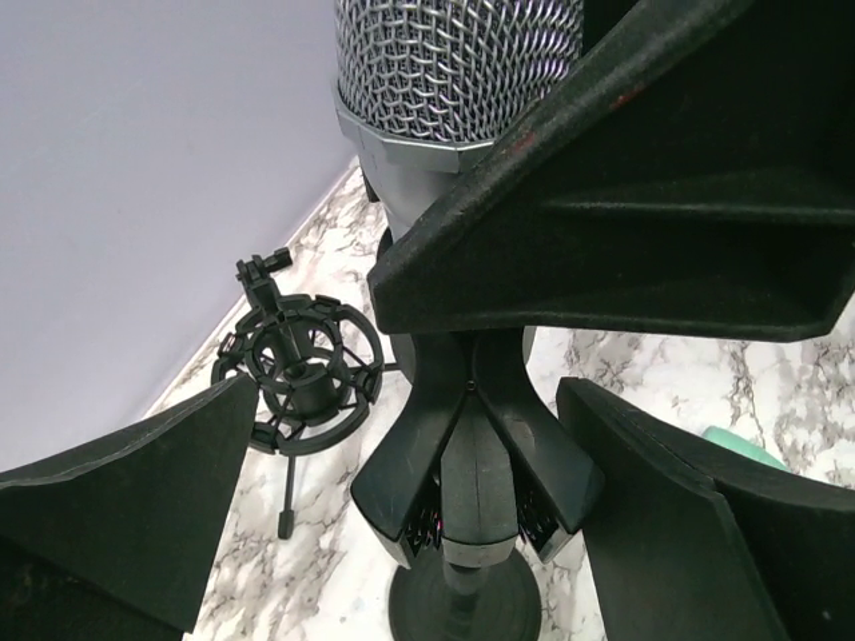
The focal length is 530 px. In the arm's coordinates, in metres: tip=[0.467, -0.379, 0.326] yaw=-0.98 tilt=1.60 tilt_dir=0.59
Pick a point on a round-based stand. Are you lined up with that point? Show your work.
Round-based stand: pixel (425, 610)
Spot straight below the gripper: (408, 392)
Gap right in the image ~ -0.015 m (measured parallel to the ground, though from here the point appears right of the landing spot)
Gap up in the image ~ 0.008 m (measured parallel to the ground, though from here the point appears below the landing spot)
Image right, in the arm's axes = (cos(yaw), sin(yaw)) = (cos(-0.98), sin(-0.98)) = (0.557, -0.830)
Image up, in the arm's axes = (-sin(yaw), cos(yaw)) = (0.830, 0.557)
Move = gap right * image right + gap up * image up = -0.015 * (0.557, -0.830) + 0.008 * (0.830, 0.557) = (-0.002, 0.017) m
Goal = tip + move = (0.467, -0.379) + (-0.002, 0.017) = (0.465, -0.362) m
Length of the move = sqrt((-0.002)**2 + 0.017**2) = 0.017 m
Lined up (within 0.02 m)? 0.017 < 0.02, so yes
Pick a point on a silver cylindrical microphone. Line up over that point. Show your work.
Silver cylindrical microphone: pixel (437, 74)
Spot straight below the gripper: (408, 392)
Gap right in the image ~ 0.013 m
Gap up in the image ~ 0.002 m
Image right, in the arm's axes = (cos(yaw), sin(yaw)) = (cos(-0.98), sin(-0.98)) = (0.557, -0.830)
Image up, in the arm's axes = (-sin(yaw), cos(yaw)) = (0.830, 0.557)
Move = gap right * image right + gap up * image up = 0.013 * (0.557, -0.830) + 0.002 * (0.830, 0.557) = (0.009, -0.010) m
Goal = tip + move = (0.467, -0.379) + (0.009, -0.010) = (0.476, -0.389) m
Length of the move = sqrt(0.009**2 + (-0.010)**2) = 0.013 m
Lined up already (within 0.02 m)? 0.013 < 0.02, so yes
